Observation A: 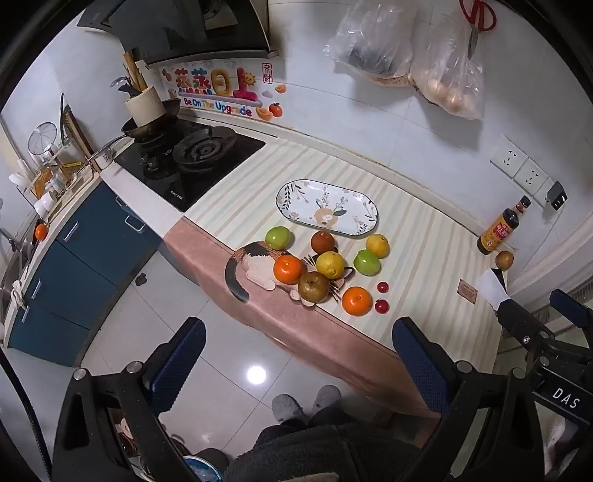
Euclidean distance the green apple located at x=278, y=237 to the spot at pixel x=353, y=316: 24.4 centimeters
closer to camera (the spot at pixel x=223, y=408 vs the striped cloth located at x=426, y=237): The striped cloth located at x=426, y=237
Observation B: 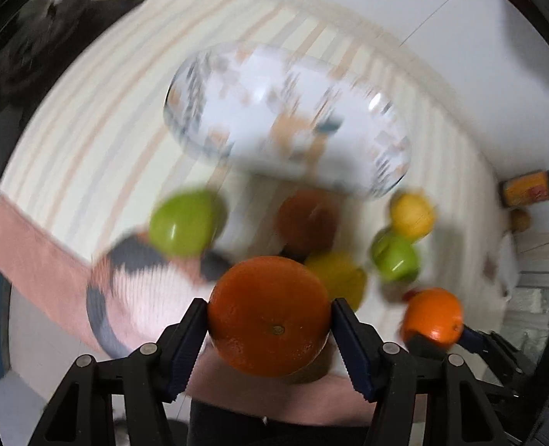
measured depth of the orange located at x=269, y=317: 9.4 centimeters
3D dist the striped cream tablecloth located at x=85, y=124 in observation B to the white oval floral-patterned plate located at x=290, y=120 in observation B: 24.3 centimeters
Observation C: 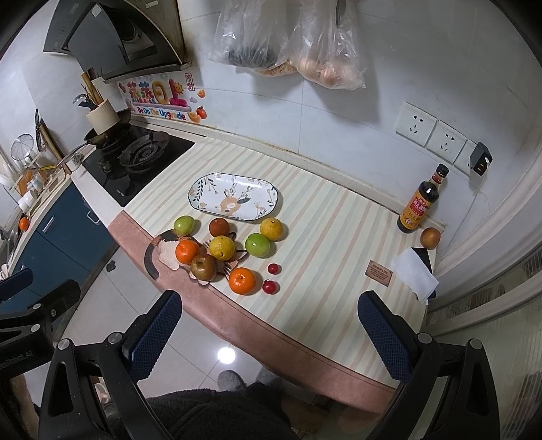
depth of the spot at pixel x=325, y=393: 33.7 centimeters
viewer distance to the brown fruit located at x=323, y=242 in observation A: 51.2 centimeters
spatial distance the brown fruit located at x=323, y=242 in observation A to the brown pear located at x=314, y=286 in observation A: 11.2 centimeters
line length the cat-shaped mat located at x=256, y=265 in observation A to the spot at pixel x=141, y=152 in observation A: 83.8 centimeters
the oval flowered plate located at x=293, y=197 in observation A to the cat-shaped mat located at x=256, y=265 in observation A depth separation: 9.7 centimeters
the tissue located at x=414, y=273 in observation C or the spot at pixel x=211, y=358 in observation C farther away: The spot at pixel x=211, y=358 in observation C
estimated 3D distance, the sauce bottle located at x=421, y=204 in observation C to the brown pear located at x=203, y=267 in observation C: 57.0 centimeters
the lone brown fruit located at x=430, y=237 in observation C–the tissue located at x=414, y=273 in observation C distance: 12.3 centimeters
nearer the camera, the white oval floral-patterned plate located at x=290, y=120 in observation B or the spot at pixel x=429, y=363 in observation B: The spot at pixel x=429, y=363 in observation B
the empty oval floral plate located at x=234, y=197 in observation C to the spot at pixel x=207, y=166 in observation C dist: 20.0 centimeters
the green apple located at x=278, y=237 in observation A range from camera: 52.1 centimeters
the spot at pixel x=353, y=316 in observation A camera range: 47.6 centimeters
